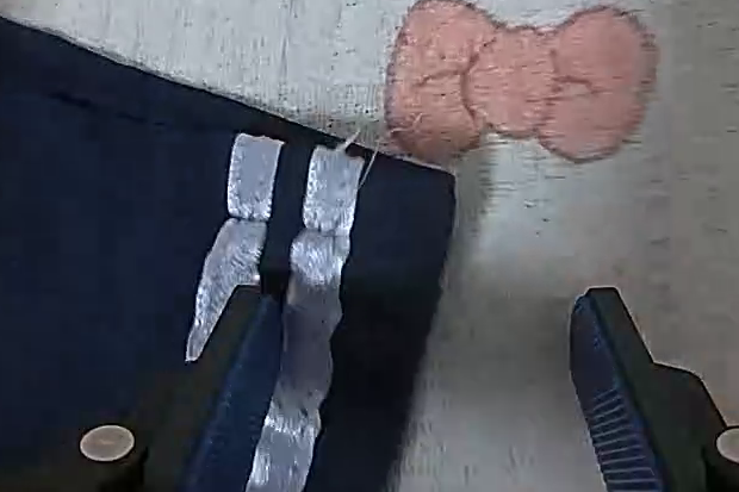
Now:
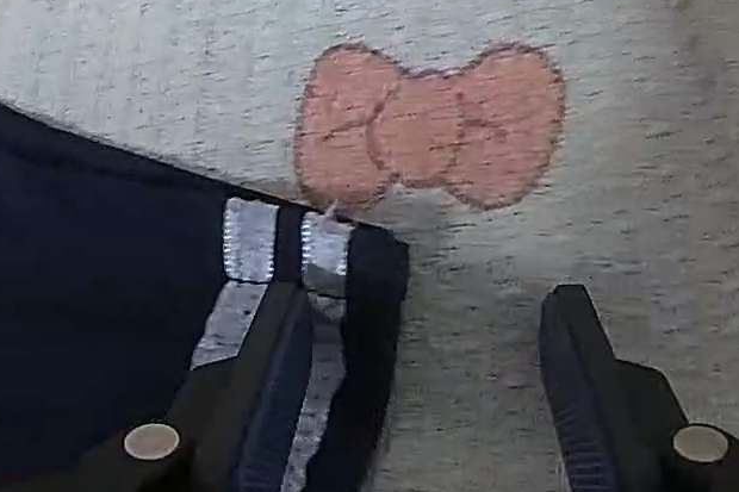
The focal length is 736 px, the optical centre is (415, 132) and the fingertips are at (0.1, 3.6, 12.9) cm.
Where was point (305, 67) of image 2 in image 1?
[398, 15]
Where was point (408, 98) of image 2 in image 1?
[502, 51]
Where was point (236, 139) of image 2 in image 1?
[323, 82]
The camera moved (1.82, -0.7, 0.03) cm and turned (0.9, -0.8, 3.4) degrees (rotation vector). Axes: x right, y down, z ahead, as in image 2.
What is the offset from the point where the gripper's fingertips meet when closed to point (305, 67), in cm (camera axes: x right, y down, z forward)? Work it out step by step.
Match in image 1: (398, 15)
Lens distortion: small
Corrected for the turn = (398, 15) rotated by (-0.9, 0.8, -3.4) degrees = (402, 28)
Disparity in x = 402 - 305 = 97 px
Pixels from centre = 402 - 415 = -13 px
Depth = (focal length · move right - pixels from centre · move ahead) / disparity = (736 · 1.82 - (-13) · 0.03) / 97 = (1339.52 - (-0.39)) / 97 = 1339.91 / 97 = 13.8 cm
Right of the camera = (x - centre x) · depth / focal length = (305 - 415) · 13.8 / 736 = -2.1 cm
Down from the camera = (y - centre y) · depth / focal length = (67 - 132) · 13.8 / 736 = -1.2 cm
Offset = (right, down, depth) - fingertips = (-2.1, -1.2, 13.8) - (0.1, 3.6, 12.9) = (-2.2, -4.8, 0.9) cm
Is that point where the fingertips would close? no
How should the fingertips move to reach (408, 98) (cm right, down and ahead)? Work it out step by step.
Match in image 1: (502, 51)
Lens distortion: small
Corrected for the turn = (502, 51) rotated by (-0.9, 0.8, -3.4) degrees = (508, 57)
Disparity in x = 508 - 408 = 100 px
Pixels from centre = 508 - 415 = 93 px
Depth = (focal length · move right - pixels from centre · move ahead) / disparity = (736 · 1.82 - 93 · 0.03) / 100 = (1339.52 - 2.79) / 100 = 1336.73 / 100 = 13.4 cm
Right of the camera = (x - centre x) · depth / focal length = (408 - 415) · 13.4 / 736 = -0.1 cm
Down from the camera = (y - centre y) · depth / focal length = (98 - 132) · 13.4 / 736 = -0.6 cm
Offset = (right, down, depth) - fingertips = (-0.1, -0.6, 13.4) - (0.1, 3.6, 12.9) = (-0.2, -4.2, 0.5) cm
Is that point where the fingertips would close? no
